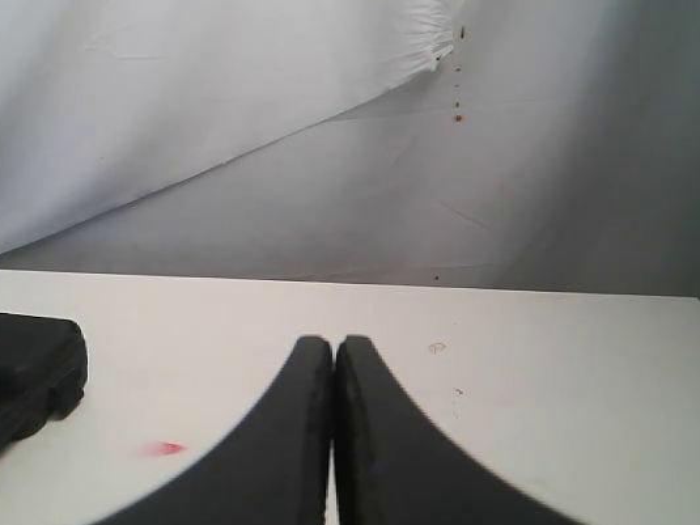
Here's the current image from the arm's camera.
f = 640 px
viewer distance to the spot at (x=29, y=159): 95.9 centimeters
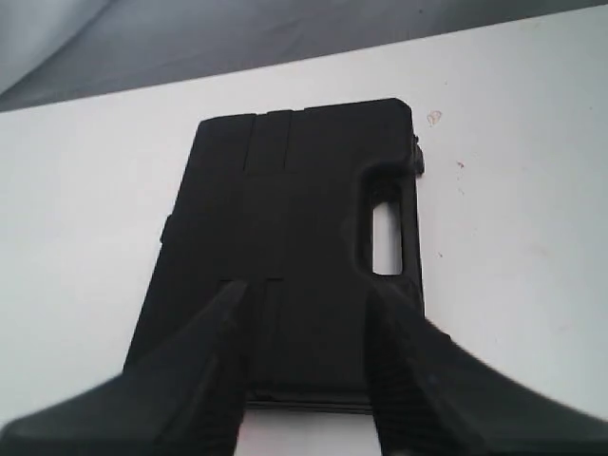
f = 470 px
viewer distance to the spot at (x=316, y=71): 57.5 centimeters
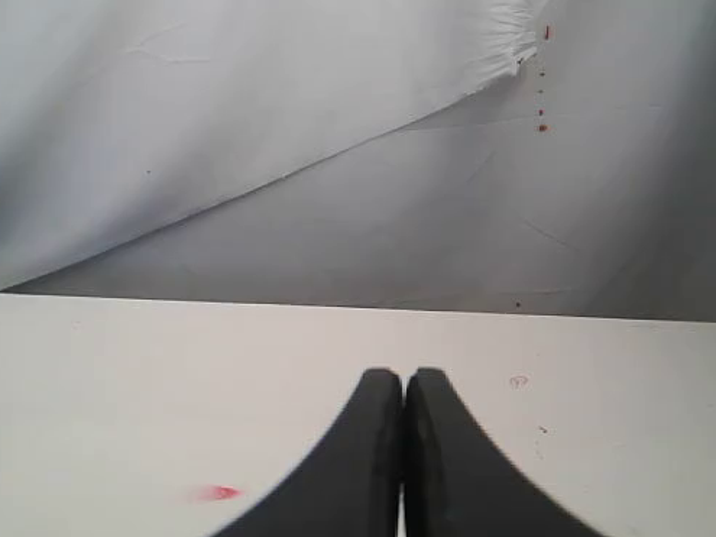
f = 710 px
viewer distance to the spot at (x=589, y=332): 66.5 centimeters
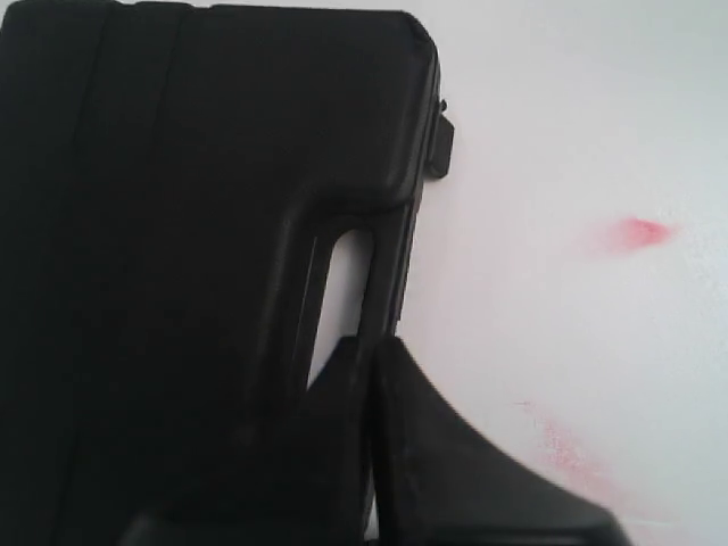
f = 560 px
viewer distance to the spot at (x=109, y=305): 23.1 centimeters
